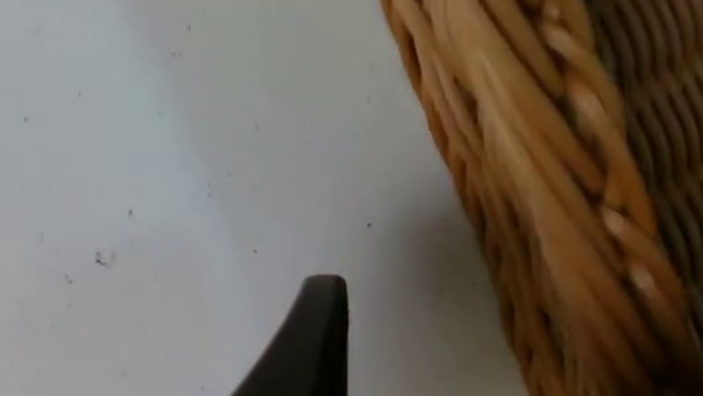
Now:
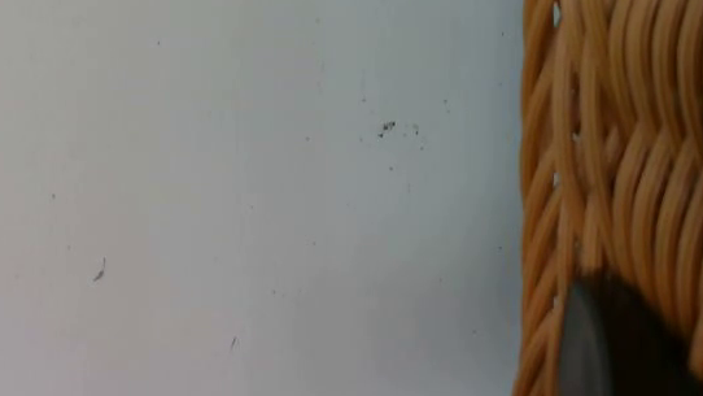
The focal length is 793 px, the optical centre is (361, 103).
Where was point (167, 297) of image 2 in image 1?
out of view
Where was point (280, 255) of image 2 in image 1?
out of view
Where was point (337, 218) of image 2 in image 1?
out of view
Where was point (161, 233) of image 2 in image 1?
out of view
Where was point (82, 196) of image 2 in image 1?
out of view
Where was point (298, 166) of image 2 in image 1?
out of view
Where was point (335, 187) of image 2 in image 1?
out of view
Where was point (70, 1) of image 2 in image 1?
out of view
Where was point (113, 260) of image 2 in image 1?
out of view
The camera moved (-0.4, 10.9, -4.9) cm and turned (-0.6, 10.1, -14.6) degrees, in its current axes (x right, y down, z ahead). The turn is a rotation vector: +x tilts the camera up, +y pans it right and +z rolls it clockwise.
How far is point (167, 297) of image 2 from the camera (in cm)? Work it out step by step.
Same point in image 1: out of view, so can't triangulate
Depth: about 21.8 cm
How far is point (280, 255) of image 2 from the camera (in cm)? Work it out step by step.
Same point in image 1: out of view, so can't triangulate
Depth: about 24.0 cm
